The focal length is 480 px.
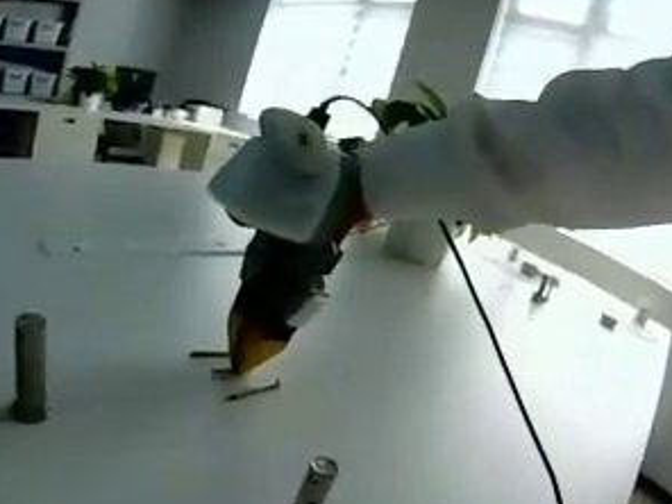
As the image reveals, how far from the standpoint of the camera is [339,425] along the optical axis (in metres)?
0.345

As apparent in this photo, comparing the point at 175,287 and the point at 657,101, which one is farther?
the point at 175,287

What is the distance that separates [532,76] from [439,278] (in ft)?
7.065

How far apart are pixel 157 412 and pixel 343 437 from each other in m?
0.135

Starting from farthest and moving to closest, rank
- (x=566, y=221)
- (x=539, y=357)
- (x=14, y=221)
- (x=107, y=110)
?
1. (x=107, y=110)
2. (x=539, y=357)
3. (x=14, y=221)
4. (x=566, y=221)

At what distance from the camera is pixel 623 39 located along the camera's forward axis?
2129 mm

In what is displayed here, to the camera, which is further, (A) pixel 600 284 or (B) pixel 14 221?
(A) pixel 600 284

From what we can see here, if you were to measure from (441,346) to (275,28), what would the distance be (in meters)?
4.172

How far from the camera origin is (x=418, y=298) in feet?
2.403

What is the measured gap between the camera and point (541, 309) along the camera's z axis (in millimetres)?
987

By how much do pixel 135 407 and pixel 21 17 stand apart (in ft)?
17.676

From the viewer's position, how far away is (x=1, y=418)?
225mm

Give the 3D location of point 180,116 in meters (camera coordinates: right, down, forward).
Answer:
(-1.201, -1.111, 3.612)

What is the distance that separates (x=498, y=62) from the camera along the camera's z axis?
265.3 cm

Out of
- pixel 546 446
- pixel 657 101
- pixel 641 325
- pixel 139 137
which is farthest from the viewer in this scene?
pixel 139 137

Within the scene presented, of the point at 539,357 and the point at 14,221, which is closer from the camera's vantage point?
the point at 14,221

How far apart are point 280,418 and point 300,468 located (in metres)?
0.052

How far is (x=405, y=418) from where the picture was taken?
384 millimetres

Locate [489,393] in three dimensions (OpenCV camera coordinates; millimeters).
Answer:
(168, 147, 485)

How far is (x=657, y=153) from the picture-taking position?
0.234 m

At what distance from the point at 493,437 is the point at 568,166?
0.253m

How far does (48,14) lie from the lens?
403.1cm

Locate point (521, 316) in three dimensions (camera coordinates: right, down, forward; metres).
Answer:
(0.352, 0.112, 0.862)
